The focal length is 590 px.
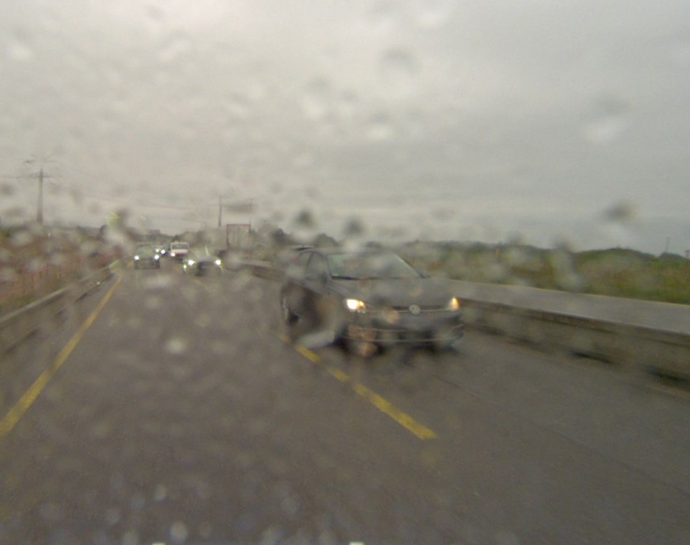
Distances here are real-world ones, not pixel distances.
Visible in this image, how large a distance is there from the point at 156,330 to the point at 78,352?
2.40 metres

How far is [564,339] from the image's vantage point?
9.17 meters

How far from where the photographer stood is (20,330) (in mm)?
8503

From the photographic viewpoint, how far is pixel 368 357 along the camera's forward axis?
8880 millimetres

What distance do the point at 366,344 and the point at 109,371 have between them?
3.96m

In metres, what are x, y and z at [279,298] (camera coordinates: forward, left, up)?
(11.44, 1.35, -0.51)

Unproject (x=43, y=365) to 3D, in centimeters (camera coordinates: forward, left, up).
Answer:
(746, 421, -135)

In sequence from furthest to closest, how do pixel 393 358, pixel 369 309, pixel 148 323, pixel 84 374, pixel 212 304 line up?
pixel 212 304, pixel 148 323, pixel 369 309, pixel 393 358, pixel 84 374

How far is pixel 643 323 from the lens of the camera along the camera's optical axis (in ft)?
44.1

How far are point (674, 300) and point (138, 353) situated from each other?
15.1m

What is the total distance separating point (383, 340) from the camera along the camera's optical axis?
9940 millimetres

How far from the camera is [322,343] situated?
9.88 meters

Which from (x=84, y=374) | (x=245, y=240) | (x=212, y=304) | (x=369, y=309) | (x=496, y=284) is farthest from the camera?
(x=245, y=240)

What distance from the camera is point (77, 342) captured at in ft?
30.7

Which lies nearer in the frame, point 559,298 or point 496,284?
point 559,298

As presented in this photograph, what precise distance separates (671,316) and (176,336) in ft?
34.6

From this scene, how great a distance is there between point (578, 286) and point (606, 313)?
693 centimetres

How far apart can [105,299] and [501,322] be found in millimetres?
11498

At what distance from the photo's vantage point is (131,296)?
58.5 ft

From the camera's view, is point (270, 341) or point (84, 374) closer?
point (84, 374)

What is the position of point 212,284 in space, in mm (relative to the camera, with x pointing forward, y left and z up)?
(22987, 5393, -498)

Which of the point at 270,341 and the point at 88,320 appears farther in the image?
the point at 88,320

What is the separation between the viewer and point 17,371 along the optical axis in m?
6.99
